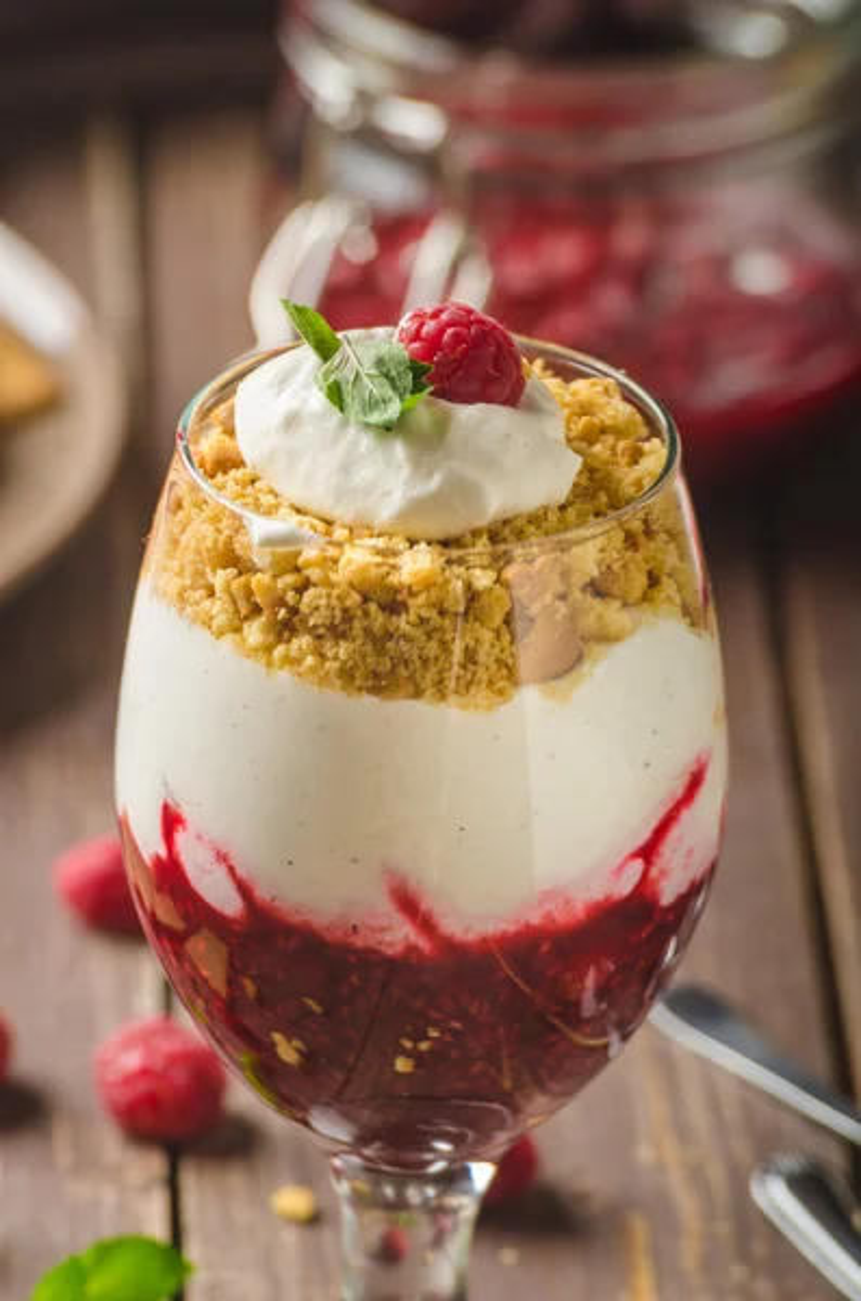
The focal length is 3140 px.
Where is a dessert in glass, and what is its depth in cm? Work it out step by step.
Pixel: (421, 749)
Opposite edges: (413, 1295), (430, 315)
Size in pixels = √((430 - 413)² + (1295 - 315)²) = 980 px
Real size ≈ 12.7 cm
Distance = focal length · real size / size in pixels = 3140 · 12.7 / 980 = 40.7 cm
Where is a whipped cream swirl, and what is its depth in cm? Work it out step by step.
Pixel: (408, 460)
Opposite edges: (239, 430), (573, 478)
Size in pixels = √((573 - 239)² + (478 - 430)²) = 337 px
Real size ≈ 4.3 cm
Distance = focal length · real size / size in pixels = 3140 · 4.3 / 337 = 40.1 cm
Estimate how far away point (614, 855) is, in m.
0.412
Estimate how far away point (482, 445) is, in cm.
40.2
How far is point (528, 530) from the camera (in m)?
0.403
